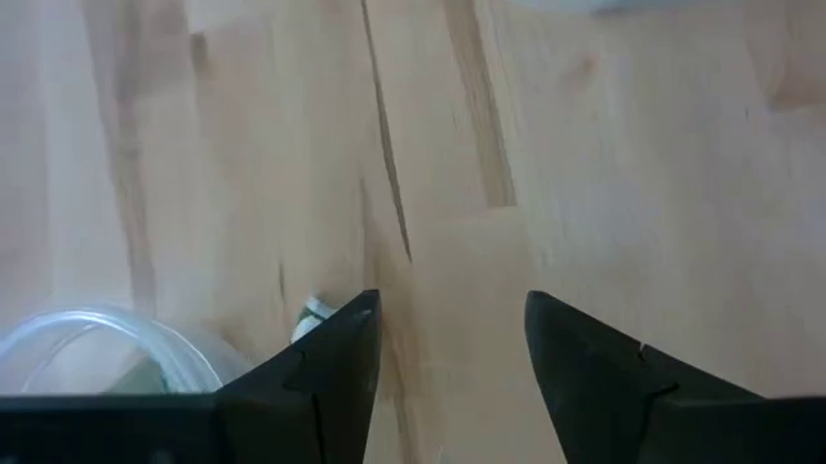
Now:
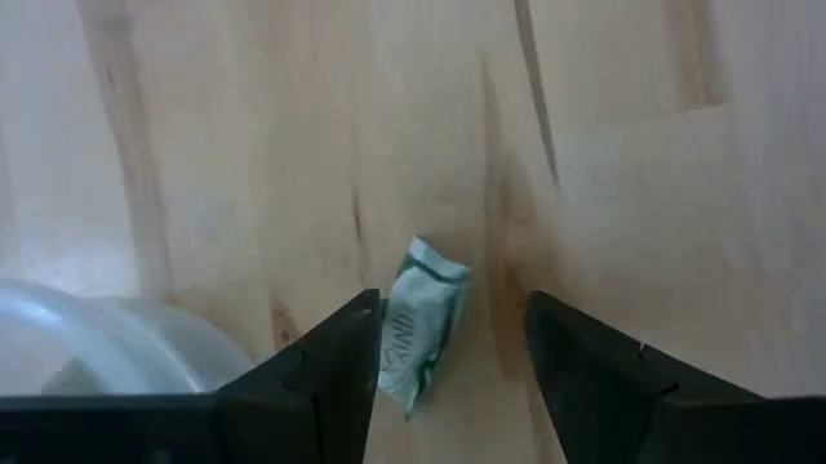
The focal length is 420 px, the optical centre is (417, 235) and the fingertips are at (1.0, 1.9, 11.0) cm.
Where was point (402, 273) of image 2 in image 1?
[301, 320]
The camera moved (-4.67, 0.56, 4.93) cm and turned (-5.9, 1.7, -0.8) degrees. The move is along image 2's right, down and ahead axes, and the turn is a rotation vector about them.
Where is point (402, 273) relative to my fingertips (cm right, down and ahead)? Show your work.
Match in image 1: (301, 320)
Lens distortion: small
Corrected for the turn = (301, 320) rotated by (5.9, -1.7, 0.8) degrees = (288, 275)
Disparity in x = 288 - 402 = -114 px
Pixels from centre = 288 - 417 = -129 px
Depth = (focal length · move right - pixels from centre · move ahead) / disparity = (420 · (-4.67) - (-129) · 4.93) / (-114) = (-1961.4 - (-635.97)) / (-114) = -1325.43 / (-114) = 11.6 cm
Right of the camera = (x - centre x) · depth / focal length = (402 - 417) · 11.6 / 420 = -0.4 cm
Down from the camera = (y - centre y) · depth / focal length = (273 - 235) · 11.6 / 420 = 1.0 cm
From the fingertips = (right, down, depth) - fingertips = (-0.4, 1.0, 11.6) - (1.0, 1.9, 11.0) = (-1.4, -0.9, 0.6) cm
Between the fingers? maybe
